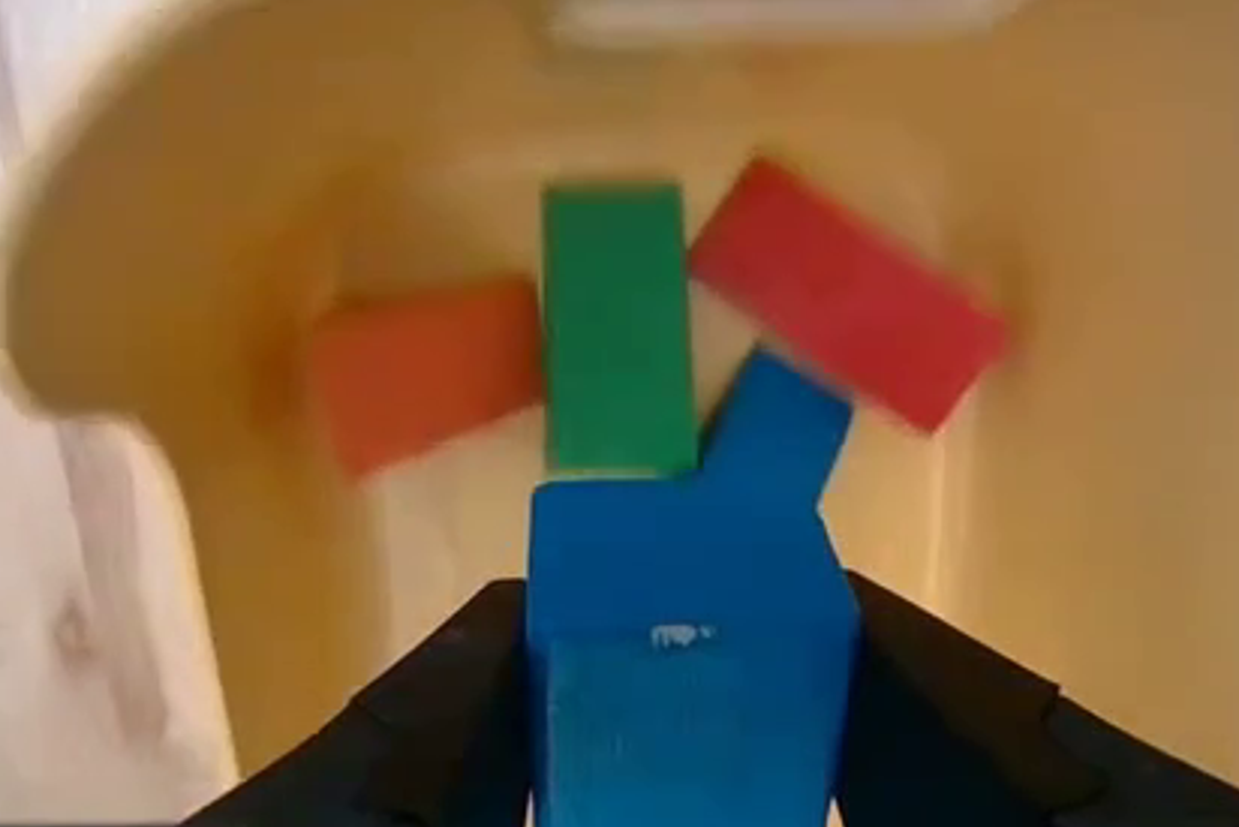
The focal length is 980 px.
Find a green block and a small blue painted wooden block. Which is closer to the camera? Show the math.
Green block: at (624, 428), depth: about 20.7 cm
Small blue painted wooden block: at (690, 602), depth: about 8.5 cm
Depths: 8.5 < 20.7
Answer: small blue painted wooden block
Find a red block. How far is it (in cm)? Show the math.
Pixel: (804, 266)
Opposite edges: (718, 206), (970, 386)
Size in the image = sqrt((970 - 718)^2 + (386 - 206)^2) = 310 px
Physical size: about 6.9 cm
Depth = focal length * physical size / size in the image = 980 * 6.9 / 310 = 21.8 cm
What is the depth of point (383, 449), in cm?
19.7
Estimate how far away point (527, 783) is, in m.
0.09
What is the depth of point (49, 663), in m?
0.23
